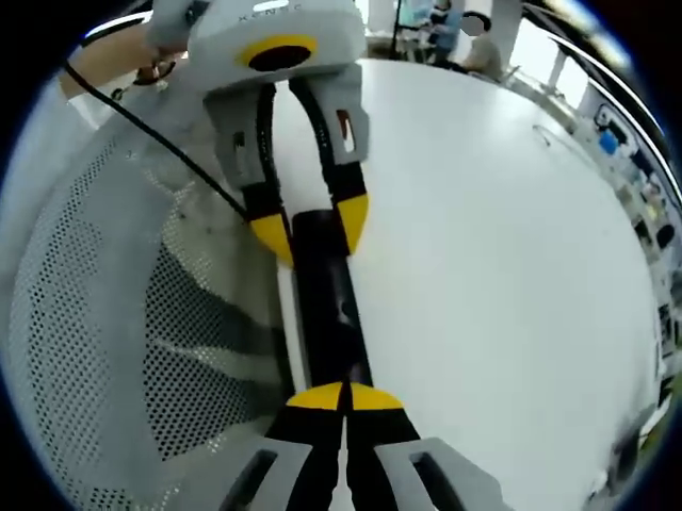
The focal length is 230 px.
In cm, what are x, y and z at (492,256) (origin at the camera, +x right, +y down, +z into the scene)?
(13.8, -1.7, 17.4)

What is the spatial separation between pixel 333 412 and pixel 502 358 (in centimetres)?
14.7

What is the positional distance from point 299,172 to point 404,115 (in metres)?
0.206

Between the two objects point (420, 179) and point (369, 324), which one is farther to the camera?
point (420, 179)

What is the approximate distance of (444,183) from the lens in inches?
8.25

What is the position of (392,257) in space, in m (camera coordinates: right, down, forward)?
(0.039, -0.014, 0.173)

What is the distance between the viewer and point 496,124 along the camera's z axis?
0.299 m

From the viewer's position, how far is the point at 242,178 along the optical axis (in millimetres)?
115

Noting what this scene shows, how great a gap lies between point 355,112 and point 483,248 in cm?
15.8

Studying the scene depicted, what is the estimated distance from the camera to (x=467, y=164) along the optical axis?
0.746 feet

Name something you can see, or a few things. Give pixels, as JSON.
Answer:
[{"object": "thin black cable", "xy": [158, 136]}]

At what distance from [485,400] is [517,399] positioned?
37mm

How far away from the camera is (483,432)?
115 millimetres

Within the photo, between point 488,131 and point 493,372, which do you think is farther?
point 488,131

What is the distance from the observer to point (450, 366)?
138mm

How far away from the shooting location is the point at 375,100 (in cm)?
29.4

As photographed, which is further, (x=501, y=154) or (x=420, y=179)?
(x=501, y=154)

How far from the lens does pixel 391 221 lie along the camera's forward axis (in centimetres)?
18.7
